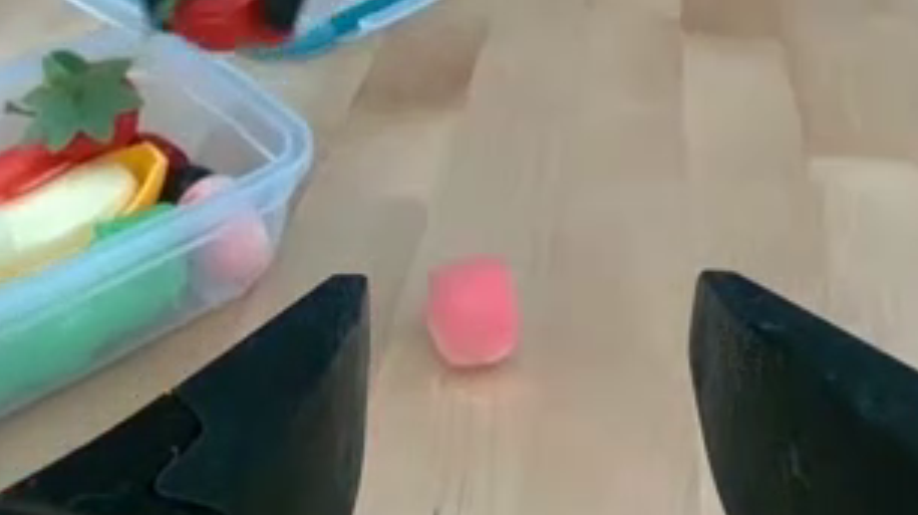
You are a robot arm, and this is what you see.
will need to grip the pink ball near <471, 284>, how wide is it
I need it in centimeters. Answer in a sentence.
That'd be about 2.5 centimeters.

